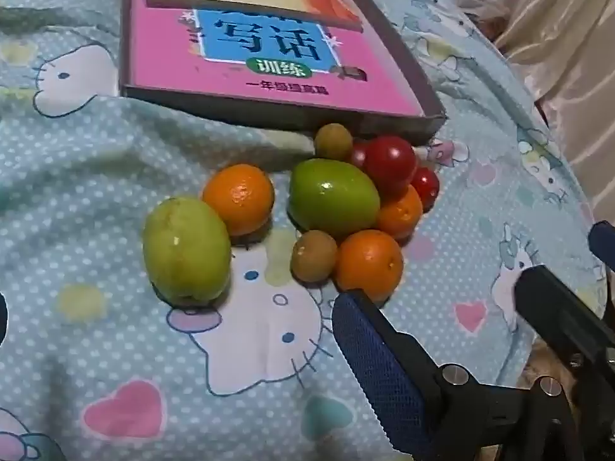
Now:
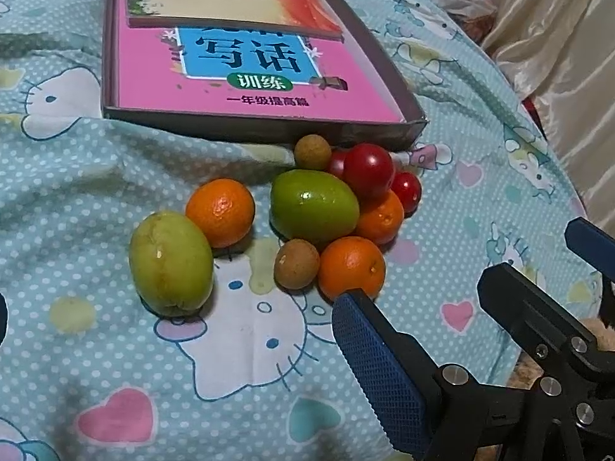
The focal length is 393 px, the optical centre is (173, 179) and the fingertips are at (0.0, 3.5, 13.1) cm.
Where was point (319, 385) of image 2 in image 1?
[333, 383]
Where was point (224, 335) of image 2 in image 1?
[239, 327]
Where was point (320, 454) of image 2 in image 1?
[331, 453]
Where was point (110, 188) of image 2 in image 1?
[125, 170]
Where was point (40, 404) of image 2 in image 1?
[45, 395]
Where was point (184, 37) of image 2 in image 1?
[203, 19]
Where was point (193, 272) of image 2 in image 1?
[210, 261]
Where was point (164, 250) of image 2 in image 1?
[182, 237]
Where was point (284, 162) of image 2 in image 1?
[304, 150]
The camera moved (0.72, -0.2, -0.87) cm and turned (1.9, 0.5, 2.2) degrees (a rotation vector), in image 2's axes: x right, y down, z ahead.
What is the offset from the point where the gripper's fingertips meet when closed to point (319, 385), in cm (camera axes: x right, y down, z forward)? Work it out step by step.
Match in image 1: (333, 383)
Lens distortion: too large to triangulate
Depth ≈ 17.0 cm
Right of the camera ≈ 7.4 cm
Down from the camera ≈ 10.5 cm
From the fingertips = (right, down, depth) - fingertips = (7.4, 10.5, 17.0) - (0.0, 3.5, 13.1) = (7.4, 7.0, 3.9) cm
If I closed now, would that point be between the fingertips? no
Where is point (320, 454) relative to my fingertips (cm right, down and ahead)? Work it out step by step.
Match in image 1: (331, 453)
Lens distortion: too large to triangulate
Depth ≈ 14.9 cm
Right of the camera ≈ 7.3 cm
Down from the camera ≈ 13.6 cm
From the fingertips = (right, down, depth) - fingertips = (7.3, 13.6, 14.9) - (0.0, 3.5, 13.1) = (7.3, 10.1, 1.8) cm
If I closed now, would that point be between the fingertips? no
